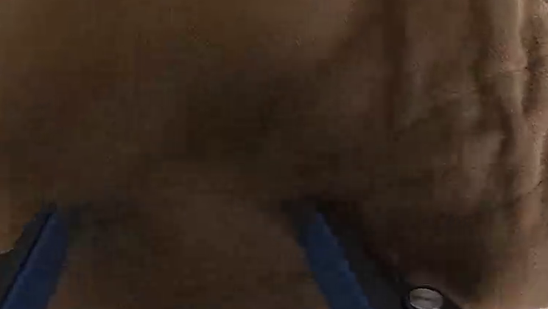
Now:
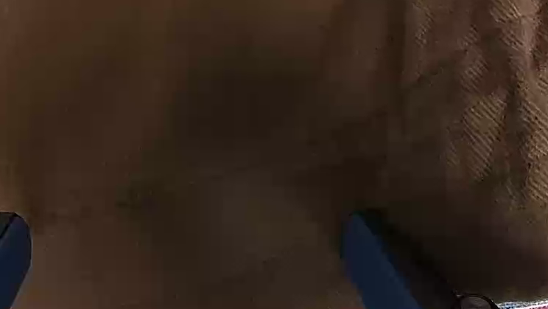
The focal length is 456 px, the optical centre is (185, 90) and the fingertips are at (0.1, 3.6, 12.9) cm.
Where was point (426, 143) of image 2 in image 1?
[416, 180]
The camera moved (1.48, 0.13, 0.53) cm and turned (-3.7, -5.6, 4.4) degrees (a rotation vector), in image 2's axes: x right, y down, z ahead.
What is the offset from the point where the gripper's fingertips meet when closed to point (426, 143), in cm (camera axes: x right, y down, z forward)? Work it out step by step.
Match in image 1: (416, 180)
Lens distortion: too large to triangulate
Depth ≈ 7.9 cm
Right of the camera ≈ 4.7 cm
Down from the camera ≈ 1.0 cm
From the fingertips = (right, down, depth) - fingertips = (4.7, 1.0, 7.9) - (0.1, 3.6, 12.9) = (4.6, -2.6, -5.0) cm
Is that point where the fingertips would close? no
